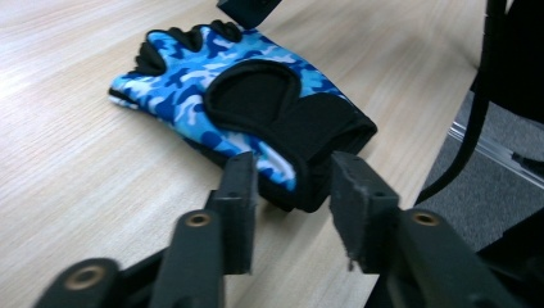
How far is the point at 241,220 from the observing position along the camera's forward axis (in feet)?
0.232

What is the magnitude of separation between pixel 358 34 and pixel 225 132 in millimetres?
155

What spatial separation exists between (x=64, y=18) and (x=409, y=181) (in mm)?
229

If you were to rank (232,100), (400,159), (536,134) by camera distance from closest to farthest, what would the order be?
(232,100) < (400,159) < (536,134)

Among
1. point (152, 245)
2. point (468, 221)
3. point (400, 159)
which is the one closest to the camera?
point (152, 245)

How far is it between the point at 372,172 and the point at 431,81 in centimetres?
15.6

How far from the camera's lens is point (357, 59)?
20.0cm

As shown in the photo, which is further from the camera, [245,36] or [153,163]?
[245,36]

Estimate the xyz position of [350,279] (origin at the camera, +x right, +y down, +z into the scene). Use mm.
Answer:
(34, 53, 118)

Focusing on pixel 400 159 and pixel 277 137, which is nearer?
pixel 277 137

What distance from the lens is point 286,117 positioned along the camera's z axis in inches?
5.14

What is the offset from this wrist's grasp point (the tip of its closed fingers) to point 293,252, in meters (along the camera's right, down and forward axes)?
(0.000, 0.035, 0.007)

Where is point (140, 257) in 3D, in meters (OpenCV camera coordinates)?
(-0.052, 0.041, 0.110)

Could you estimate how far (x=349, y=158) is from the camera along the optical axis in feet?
0.307

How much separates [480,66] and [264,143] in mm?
206

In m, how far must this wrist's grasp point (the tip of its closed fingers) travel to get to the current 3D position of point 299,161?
0.005

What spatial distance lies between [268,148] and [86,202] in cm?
8.1

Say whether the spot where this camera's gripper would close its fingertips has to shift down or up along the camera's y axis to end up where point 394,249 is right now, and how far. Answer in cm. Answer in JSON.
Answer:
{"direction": "down", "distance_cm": 1.7}

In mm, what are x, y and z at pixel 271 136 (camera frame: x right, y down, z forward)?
(0, -7, 117)

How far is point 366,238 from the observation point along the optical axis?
0.074m

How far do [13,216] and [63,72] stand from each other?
0.268ft

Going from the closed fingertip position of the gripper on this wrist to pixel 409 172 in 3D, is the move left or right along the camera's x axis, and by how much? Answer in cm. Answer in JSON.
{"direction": "right", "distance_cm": 6.7}

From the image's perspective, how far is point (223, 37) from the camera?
0.161m

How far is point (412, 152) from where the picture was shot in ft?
0.531

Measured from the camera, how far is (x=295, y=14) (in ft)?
0.712

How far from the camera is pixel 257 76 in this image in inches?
5.62

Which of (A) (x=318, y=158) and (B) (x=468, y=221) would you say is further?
(B) (x=468, y=221)
